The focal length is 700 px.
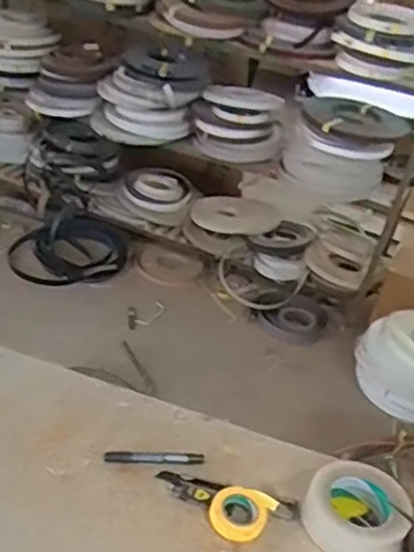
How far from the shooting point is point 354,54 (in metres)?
2.524

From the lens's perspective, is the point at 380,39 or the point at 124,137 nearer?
the point at 380,39

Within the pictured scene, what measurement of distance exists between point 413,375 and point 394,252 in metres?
0.603

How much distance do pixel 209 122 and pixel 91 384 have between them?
1.956m

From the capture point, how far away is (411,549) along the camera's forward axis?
82.2 cm

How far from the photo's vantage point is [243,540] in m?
0.799

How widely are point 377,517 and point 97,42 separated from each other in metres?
2.344

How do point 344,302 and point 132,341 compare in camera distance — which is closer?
point 132,341

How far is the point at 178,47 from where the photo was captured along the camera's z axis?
104.65 inches

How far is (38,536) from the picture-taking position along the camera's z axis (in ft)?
2.512

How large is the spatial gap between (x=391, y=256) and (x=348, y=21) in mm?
906

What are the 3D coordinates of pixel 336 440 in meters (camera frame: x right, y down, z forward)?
(0.440, 0.556, 2.373)

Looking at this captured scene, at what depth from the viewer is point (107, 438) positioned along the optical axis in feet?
3.015

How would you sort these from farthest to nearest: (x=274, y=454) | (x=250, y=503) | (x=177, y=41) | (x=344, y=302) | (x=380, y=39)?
(x=344, y=302), (x=177, y=41), (x=380, y=39), (x=274, y=454), (x=250, y=503)

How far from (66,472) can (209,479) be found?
18.5 cm

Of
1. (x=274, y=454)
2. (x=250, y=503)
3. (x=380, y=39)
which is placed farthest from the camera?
(x=380, y=39)

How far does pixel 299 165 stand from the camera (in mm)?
2849

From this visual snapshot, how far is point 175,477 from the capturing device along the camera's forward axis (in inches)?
34.46

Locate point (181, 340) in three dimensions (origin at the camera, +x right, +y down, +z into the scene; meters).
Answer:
(-0.100, 0.254, 2.737)

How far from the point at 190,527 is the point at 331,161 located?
2.131 m

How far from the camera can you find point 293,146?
2.765 m

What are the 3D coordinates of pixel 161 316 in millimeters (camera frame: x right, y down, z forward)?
(-183, 163, 2823)
